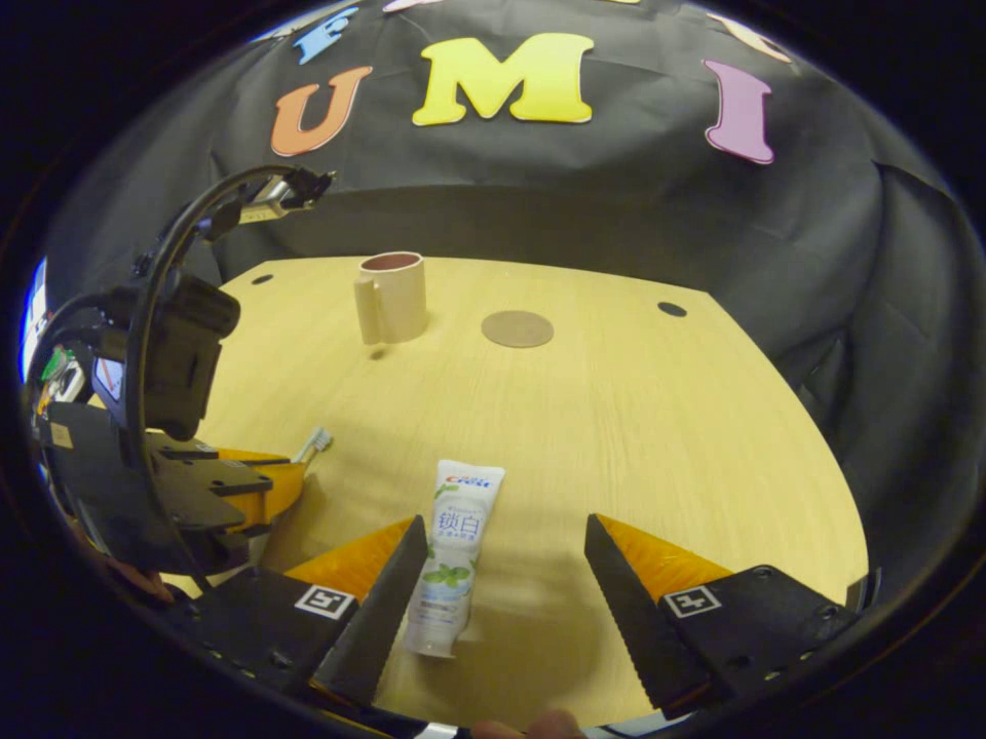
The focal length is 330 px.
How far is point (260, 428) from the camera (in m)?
0.239
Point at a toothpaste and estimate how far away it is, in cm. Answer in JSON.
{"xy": [464, 483], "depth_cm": 20.6}
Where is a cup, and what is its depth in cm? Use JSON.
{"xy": [387, 285], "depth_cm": 31.7}
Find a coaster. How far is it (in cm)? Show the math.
Location: (520, 329)
Opposite edges: (482, 329), (553, 329)
Size in pixels = 553 - 482 = 71 px
True size: about 8.9 cm
Depth = focal length * true size / size in pixels = 330 * 8.9 / 71 = 41.4 cm
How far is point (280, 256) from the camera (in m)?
0.650
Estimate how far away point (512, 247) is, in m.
0.600
